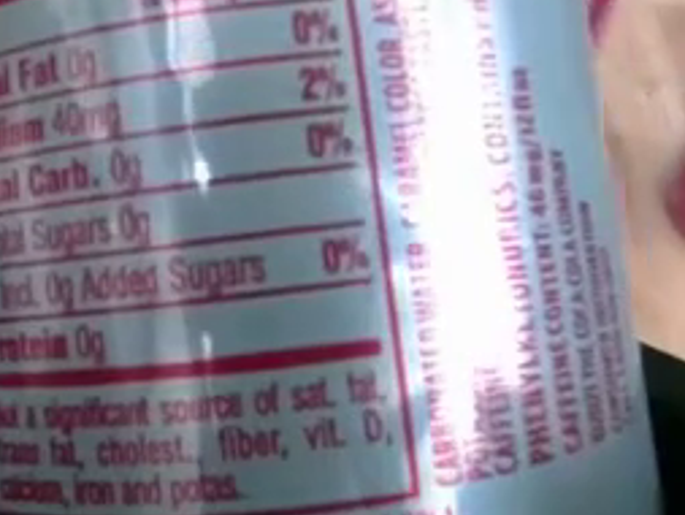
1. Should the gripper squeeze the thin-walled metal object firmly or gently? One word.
Gently
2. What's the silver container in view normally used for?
Holding a drink
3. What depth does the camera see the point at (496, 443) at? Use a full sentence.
Seen from the camera, the point at (496, 443) lies at a depth of 6.8cm.
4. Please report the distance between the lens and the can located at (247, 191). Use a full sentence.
From the lens, the can located at (247, 191) is about 6.3cm away.
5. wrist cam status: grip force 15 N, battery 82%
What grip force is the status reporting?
15 N
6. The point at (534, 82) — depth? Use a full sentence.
The photo places the point at (534, 82) at a depth of 7.3cm.
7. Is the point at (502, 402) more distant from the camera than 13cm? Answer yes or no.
No.
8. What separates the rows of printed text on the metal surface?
Thin red horizontal lines separate most rows, with one thicker red bar near the bottom.
